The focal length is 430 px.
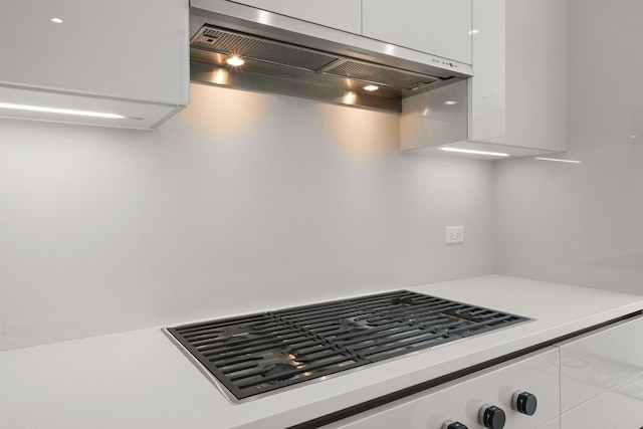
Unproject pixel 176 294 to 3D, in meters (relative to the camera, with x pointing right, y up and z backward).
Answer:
(-0.44, -0.25, -1.31)

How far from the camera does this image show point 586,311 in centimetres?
142

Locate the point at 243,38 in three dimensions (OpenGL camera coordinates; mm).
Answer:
(-209, 472, -1152)

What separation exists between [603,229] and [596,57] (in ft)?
2.34

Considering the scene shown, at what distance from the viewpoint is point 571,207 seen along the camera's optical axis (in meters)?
1.88

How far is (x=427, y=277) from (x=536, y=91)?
0.90 metres

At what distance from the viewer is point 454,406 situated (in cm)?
98

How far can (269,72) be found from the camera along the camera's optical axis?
4.79 feet

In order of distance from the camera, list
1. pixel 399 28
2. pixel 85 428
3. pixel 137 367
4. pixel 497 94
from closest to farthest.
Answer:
pixel 85 428
pixel 137 367
pixel 399 28
pixel 497 94

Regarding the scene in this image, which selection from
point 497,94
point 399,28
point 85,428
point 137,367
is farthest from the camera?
point 497,94

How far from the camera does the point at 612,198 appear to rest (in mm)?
1738

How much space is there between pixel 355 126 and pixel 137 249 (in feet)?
3.01

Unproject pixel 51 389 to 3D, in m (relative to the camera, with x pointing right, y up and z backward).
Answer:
(-0.54, -0.35, -0.86)

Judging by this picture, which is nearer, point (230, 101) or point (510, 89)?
point (230, 101)

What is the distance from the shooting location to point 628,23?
1689mm

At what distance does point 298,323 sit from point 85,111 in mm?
802

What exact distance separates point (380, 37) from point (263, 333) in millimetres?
920

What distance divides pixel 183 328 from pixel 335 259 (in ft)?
2.03

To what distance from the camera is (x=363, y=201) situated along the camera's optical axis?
1.71 m

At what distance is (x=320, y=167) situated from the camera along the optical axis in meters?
1.60

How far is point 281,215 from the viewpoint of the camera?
4.95ft

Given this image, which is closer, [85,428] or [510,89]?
[85,428]

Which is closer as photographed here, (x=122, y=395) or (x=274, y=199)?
(x=122, y=395)
